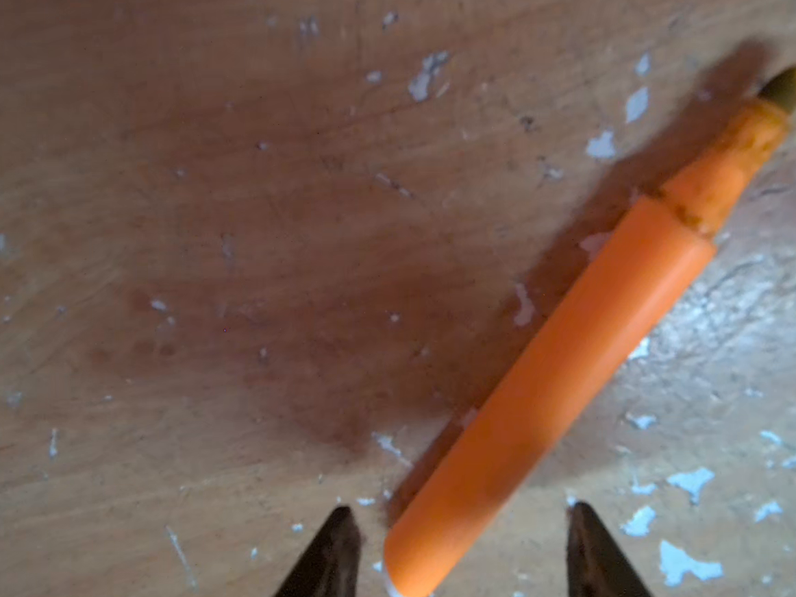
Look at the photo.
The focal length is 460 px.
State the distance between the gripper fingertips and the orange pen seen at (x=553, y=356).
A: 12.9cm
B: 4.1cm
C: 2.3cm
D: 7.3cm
B
